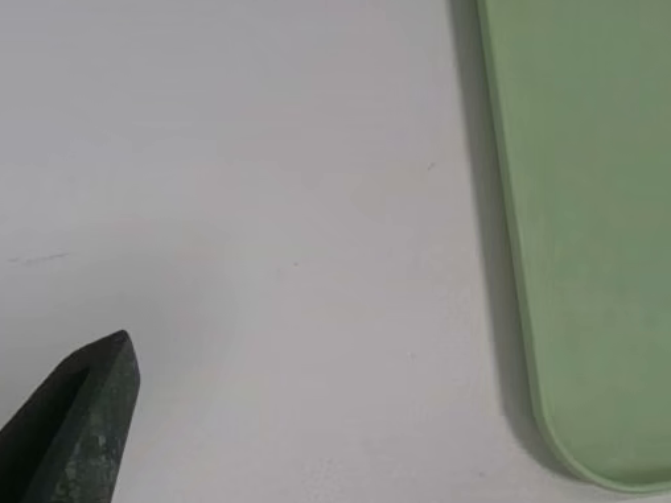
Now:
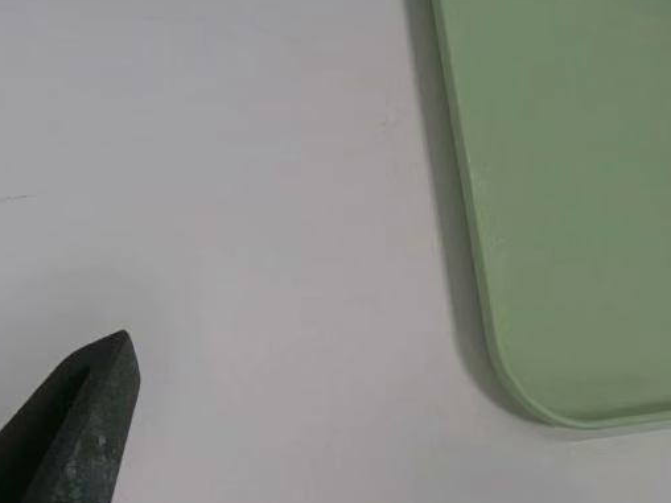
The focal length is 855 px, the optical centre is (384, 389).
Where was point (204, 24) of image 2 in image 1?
[236, 55]
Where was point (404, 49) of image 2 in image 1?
[447, 77]
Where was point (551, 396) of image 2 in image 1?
[593, 449]
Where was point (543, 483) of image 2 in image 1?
out of view
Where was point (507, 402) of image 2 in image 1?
[546, 454]
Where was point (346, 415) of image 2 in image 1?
[376, 469]
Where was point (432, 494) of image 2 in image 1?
out of view
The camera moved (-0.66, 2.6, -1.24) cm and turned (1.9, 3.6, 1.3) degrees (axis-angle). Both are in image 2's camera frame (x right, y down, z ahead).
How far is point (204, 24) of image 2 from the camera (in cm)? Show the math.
In image 1: (236, 55)
Lens distortion: small
Corrected for the turn = (236, 55) rotated by (-1.9, -3.6, -1.3) degrees = (175, 87)
Shift in y = 87 - 24 = 63 px
Pixels from centre = 87 - 389 = -302 px
Depth = (focal length * move down - pixels from centre * move ahead) / shift = (855 * 2.6 - (-302) * (-1.24)) / 63 = (2223 - 374.48) / 63 = 1848.52 / 63 = 29.3 cm
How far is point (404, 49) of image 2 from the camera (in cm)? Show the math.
In image 1: (447, 77)
Lens distortion: small
Corrected for the turn = (447, 77) rotated by (-1.9, -3.6, -1.3) degrees = (386, 109)
Shift in y = 109 - 49 = 60 px
Pixels from centre = 109 - 389 = -280 px
Depth = (focal length * move down - pixels from centre * move ahead) / shift = (855 * 2.6 - (-280) * (-1.24)) / 60 = (2223 - 347.2) / 60 = 1875.8 / 60 = 31.3 cm
